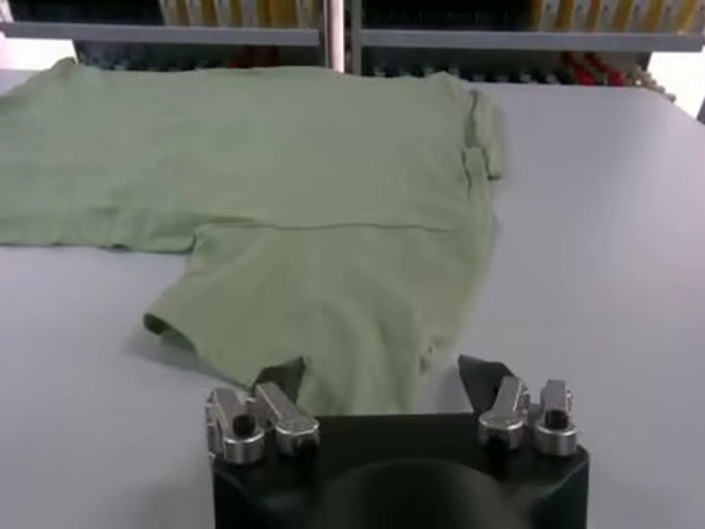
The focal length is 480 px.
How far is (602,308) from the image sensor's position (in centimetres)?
26.4

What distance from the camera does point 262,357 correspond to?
227 millimetres

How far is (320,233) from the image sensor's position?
31.4 cm

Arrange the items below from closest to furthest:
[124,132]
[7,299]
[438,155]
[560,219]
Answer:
1. [7,299]
2. [560,219]
3. [438,155]
4. [124,132]

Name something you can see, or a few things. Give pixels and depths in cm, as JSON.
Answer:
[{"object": "green hem", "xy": [341, 361], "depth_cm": 22.1}]

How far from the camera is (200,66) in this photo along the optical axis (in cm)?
150.0

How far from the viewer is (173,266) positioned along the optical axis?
11.60 inches

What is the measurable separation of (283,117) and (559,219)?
30.4cm

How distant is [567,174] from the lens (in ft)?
1.30

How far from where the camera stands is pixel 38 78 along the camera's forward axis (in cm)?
63.0

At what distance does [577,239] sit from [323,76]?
0.42 metres

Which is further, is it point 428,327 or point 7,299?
point 7,299

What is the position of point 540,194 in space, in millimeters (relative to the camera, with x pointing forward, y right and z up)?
(371, 149, 55)

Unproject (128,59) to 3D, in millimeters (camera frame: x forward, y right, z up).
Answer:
(1535, -707, 646)

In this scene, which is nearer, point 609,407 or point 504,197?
point 609,407

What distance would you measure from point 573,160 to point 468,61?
1171 mm

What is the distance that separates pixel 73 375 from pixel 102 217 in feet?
0.47

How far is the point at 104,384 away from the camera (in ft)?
0.73
